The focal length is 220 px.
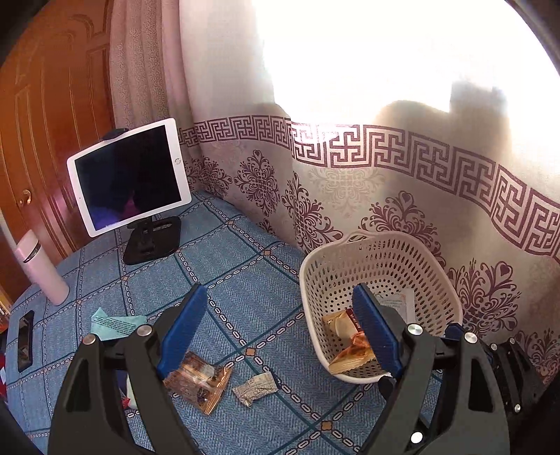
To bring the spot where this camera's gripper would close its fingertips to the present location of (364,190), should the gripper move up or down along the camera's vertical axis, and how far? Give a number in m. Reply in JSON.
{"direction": "up", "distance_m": 0.082}

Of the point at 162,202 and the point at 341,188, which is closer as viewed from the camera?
the point at 341,188

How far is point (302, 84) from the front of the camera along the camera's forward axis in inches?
7.60

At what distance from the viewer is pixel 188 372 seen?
188mm

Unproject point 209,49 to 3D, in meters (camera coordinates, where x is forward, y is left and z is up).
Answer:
(0.282, 0.128, 0.336)

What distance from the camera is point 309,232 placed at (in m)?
0.31

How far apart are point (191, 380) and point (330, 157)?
0.955 ft

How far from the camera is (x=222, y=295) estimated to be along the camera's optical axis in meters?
0.30

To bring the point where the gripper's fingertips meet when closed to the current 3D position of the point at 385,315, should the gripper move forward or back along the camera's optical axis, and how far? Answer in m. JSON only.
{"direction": "back", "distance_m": 0.052}

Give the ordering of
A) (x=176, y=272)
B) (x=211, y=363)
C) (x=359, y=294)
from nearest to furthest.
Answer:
1. (x=359, y=294)
2. (x=211, y=363)
3. (x=176, y=272)

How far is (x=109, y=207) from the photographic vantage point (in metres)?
0.32

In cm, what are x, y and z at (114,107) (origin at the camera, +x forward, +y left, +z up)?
(46.9, 54.2, 40.5)

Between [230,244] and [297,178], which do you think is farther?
[230,244]

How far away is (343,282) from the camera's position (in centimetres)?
27.9

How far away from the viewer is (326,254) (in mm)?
254

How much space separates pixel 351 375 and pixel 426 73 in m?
0.28

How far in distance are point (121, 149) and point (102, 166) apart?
0.05 metres

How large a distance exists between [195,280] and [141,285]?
110mm

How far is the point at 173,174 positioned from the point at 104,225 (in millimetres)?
176

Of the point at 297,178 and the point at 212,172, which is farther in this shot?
the point at 212,172

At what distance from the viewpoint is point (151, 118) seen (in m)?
0.47

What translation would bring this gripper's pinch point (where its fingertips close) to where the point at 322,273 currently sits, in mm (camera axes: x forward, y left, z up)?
(132, -55, -20)

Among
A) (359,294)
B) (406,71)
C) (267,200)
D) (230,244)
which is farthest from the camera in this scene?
(267,200)

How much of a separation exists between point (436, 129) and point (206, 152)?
0.44 meters

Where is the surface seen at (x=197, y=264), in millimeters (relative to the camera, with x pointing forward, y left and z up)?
(364, 144, -61)

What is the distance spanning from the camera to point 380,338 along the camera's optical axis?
73 millimetres

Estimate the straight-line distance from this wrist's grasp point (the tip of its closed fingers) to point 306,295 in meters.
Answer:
0.09
